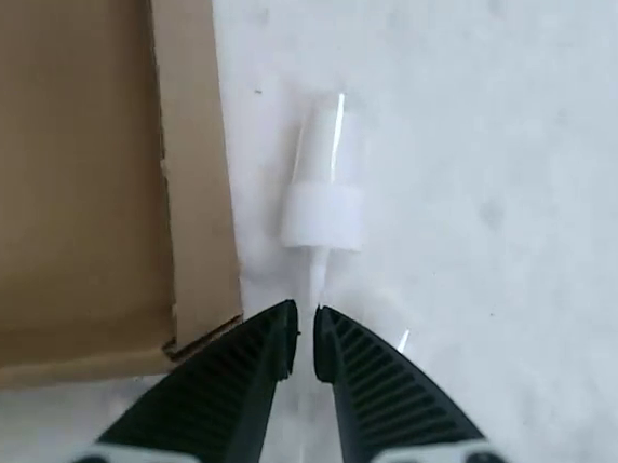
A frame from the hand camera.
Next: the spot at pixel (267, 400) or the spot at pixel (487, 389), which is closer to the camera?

the spot at pixel (267, 400)

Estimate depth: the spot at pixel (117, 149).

6.1 in

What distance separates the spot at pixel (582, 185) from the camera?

5.4 in

